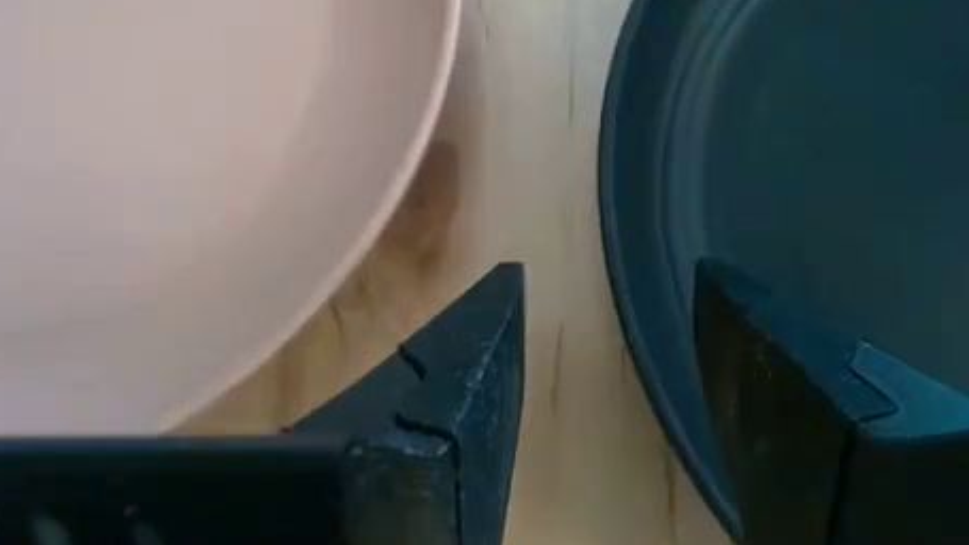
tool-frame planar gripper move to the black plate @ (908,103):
Right: 2.8 in; up: 0.6 in.
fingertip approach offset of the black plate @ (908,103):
2.2 in.
